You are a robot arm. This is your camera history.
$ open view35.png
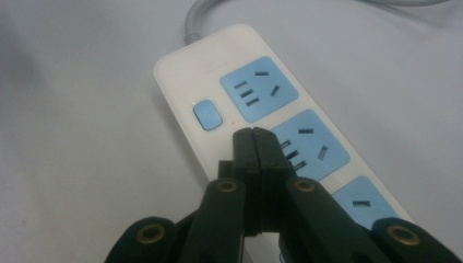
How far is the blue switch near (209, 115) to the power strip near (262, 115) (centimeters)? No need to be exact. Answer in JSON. {"estimate_cm": 3}
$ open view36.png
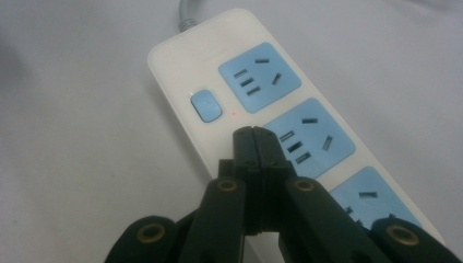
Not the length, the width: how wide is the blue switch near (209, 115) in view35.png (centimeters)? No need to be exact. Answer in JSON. {"estimate_cm": 1}
